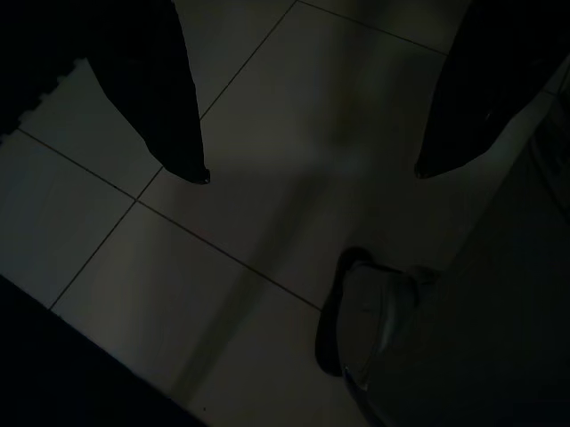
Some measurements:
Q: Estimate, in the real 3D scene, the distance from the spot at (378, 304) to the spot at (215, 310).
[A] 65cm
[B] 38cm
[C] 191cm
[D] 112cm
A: B
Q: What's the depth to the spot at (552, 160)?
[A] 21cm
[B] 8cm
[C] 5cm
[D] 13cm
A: D
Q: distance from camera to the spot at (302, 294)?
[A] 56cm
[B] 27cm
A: A
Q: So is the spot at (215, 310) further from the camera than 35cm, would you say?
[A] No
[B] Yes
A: B
